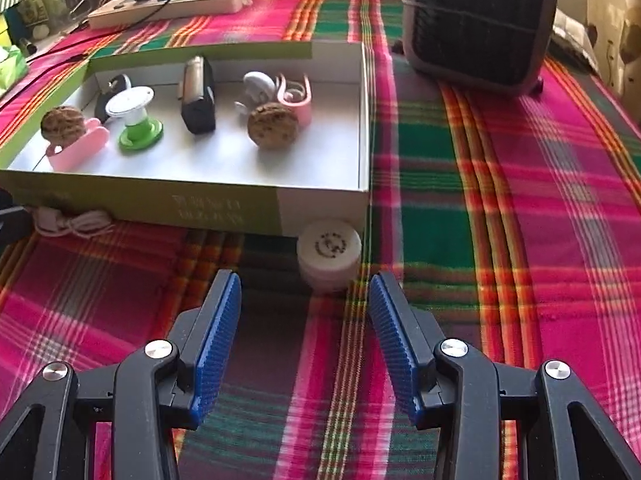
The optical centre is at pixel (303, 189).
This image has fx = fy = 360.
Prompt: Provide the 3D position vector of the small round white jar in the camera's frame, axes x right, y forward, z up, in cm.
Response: (1.1, 14.3, -2.6)

